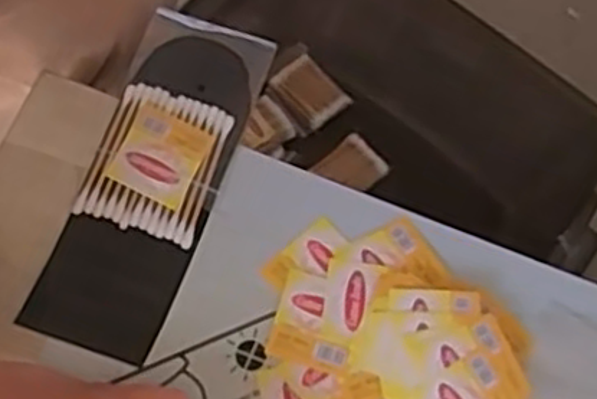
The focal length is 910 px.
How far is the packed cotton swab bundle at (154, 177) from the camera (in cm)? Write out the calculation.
Opposite edges: (167, 91), (121, 229)
True size: about 7.1 cm
Size in pixels = sqrt((167 - 121)^2 + (229 - 91)^2) = 145 px
Depth = focal length * true size / size in pixels = 910 * 7.1 / 145 = 44.6 cm
